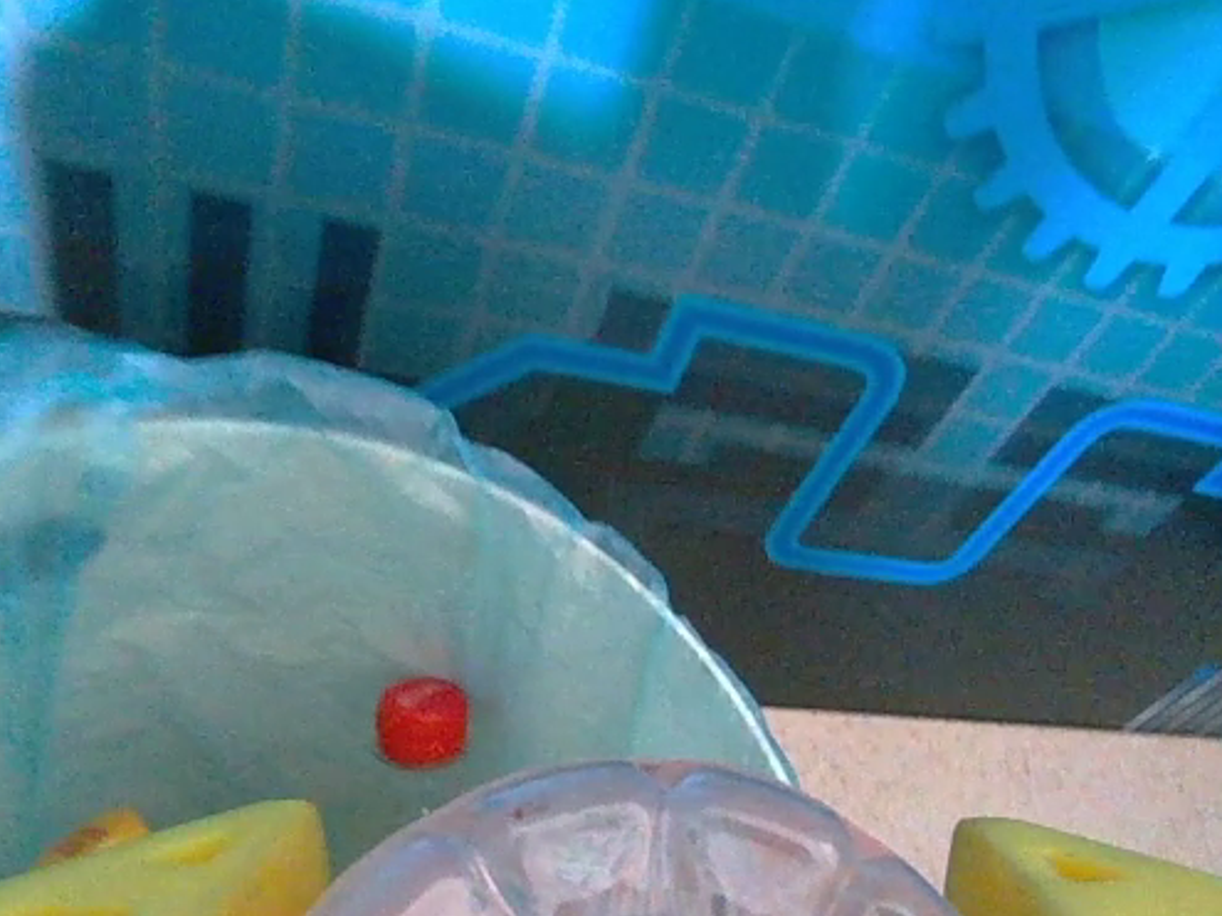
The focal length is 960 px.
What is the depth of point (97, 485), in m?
0.241
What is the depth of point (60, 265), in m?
0.333
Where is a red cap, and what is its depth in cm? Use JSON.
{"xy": [420, 719], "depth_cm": 31.2}
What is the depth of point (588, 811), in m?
0.080
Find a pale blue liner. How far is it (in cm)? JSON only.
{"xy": [203, 574], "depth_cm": 28.6}
